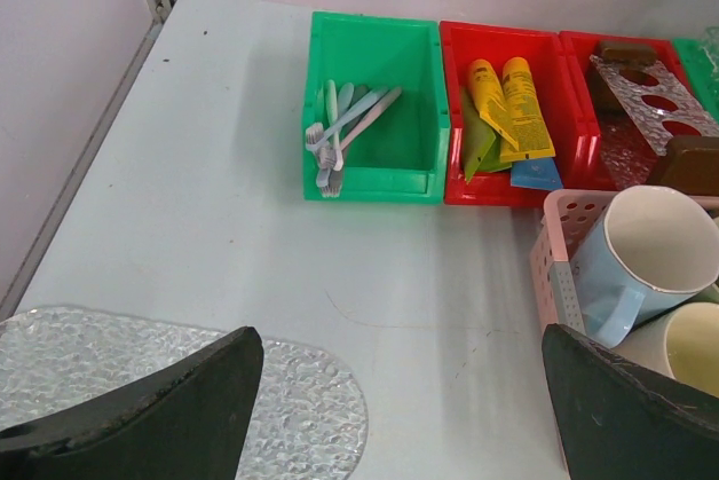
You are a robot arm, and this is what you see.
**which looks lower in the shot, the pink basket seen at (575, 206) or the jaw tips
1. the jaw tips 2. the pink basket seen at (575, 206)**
1. the jaw tips

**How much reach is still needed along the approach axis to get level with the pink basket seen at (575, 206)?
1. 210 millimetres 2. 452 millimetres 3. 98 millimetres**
1. 210 millimetres

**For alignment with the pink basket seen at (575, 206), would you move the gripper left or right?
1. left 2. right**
2. right

